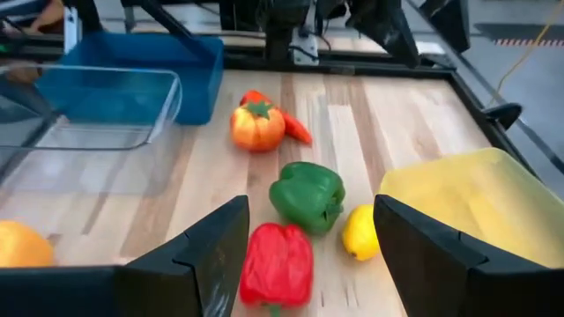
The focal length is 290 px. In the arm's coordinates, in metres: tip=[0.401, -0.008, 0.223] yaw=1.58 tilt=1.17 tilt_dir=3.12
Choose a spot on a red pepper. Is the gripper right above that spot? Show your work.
Red pepper: at (275, 263)
Spot straight below the gripper: below the picture
Error right in the picture ≈ -0.012 m
Error up in the picture ≈ 0.054 m
Picture right, in the arm's axes = (cos(yaw), sin(yaw)) = (cos(1.58), sin(1.58)) = (-0.009, 1.000)
Picture up, in the arm's axes = (-sin(yaw), cos(yaw)) = (-1.000, -0.009)
Move = error right × picture right + error up × picture up = -0.012 × (-0.009, 1.000) + 0.054 × (-1.000, -0.009) = (-0.054, -0.012) m
New position = tip + move = (0.401, -0.008) + (-0.054, -0.012) = (0.347, -0.020) m
Length of the move = √((-0.054)² + (-0.012)²) = 0.055 m
Lined up (within 0.02 m)? 0.055 ≥ 0.02, so no
